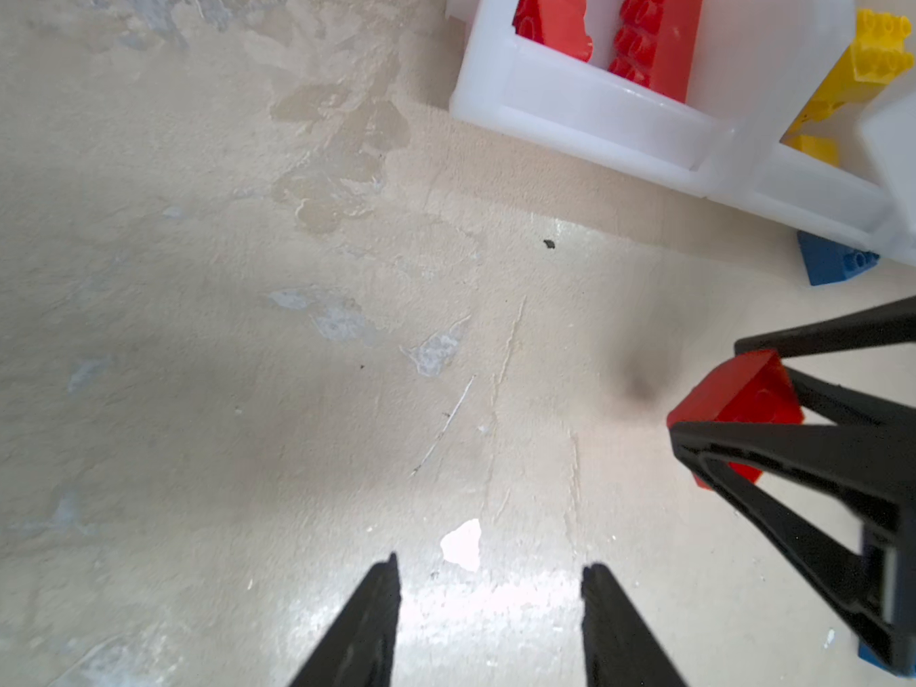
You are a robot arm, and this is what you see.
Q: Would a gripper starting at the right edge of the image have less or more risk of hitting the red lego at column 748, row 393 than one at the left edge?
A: more
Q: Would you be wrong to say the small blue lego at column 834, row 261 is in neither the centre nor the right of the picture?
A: yes
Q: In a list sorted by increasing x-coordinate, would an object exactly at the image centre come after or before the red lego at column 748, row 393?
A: before
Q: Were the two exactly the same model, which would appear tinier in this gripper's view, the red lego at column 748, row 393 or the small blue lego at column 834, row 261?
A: the small blue lego
